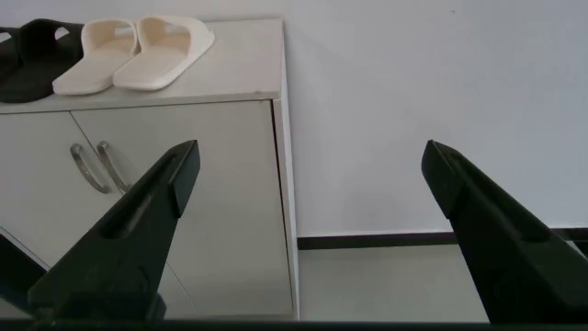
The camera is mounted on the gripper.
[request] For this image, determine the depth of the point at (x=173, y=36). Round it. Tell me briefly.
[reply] It's about 0.51 metres away.
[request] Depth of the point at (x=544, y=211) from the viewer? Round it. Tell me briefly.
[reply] The depth is 1.10 metres.
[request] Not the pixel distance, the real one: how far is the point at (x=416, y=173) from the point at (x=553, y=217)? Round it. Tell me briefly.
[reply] Looks like 0.67 metres.
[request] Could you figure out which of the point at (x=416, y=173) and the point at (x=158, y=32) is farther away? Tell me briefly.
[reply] The point at (x=416, y=173).
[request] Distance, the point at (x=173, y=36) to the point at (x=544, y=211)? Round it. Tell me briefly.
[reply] 1.34 metres
